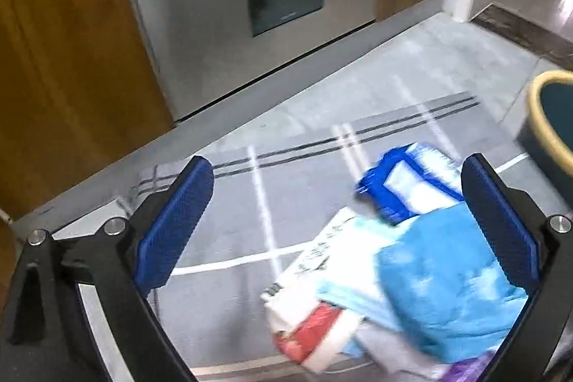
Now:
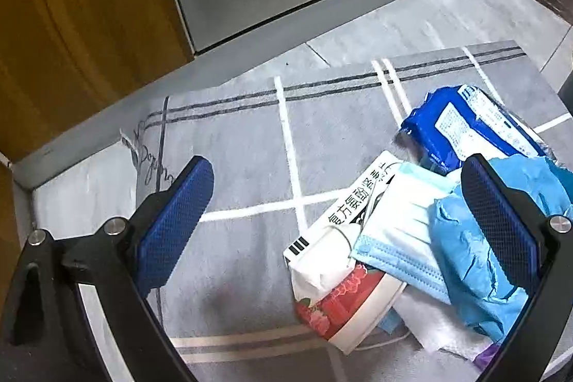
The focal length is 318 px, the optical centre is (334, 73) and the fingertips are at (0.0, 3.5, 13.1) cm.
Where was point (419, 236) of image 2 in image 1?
[369, 278]
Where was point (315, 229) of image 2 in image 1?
[287, 275]
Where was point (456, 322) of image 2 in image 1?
[410, 347]
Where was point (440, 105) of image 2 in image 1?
[390, 165]
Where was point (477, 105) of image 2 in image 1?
[427, 160]
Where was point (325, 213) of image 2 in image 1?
[295, 262]
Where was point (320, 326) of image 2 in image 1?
[294, 353]
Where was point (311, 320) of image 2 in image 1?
[286, 348]
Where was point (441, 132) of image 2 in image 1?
[390, 189]
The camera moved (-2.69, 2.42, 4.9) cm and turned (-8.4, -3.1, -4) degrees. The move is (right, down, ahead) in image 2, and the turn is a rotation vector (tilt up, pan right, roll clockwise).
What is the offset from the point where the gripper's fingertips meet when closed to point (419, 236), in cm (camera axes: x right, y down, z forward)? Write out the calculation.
Match in image 1: (369, 278)
Lens distortion: too large to triangulate
Depth by eye: about 18.6 cm
Right of the camera: about 5.7 cm
Down from the camera: about 10.8 cm
Offset = (right, down, depth) - fingertips = (5.7, 10.8, 18.6) - (0.0, 3.5, 13.1) = (5.7, 7.3, 5.5) cm
Between the fingers? no
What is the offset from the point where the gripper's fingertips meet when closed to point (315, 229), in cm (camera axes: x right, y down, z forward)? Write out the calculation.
Match in image 1: (287, 275)
Lens distortion: too large to triangulate
Depth by eye: about 23.0 cm
Right of the camera: about -1.5 cm
Down from the camera: about 12.3 cm
Offset = (right, down, depth) - fingertips = (-1.5, 12.3, 23.0) - (0.0, 3.5, 13.1) = (-1.5, 8.8, 9.9) cm
Between the fingers? no
